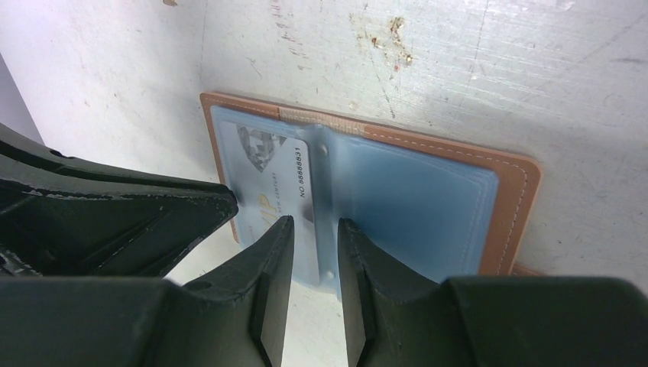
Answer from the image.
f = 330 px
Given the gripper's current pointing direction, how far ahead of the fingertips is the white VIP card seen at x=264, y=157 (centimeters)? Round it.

3cm

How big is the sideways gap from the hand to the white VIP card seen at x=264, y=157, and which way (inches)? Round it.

left by 1in

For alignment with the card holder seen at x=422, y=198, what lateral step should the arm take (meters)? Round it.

right by 0.04m

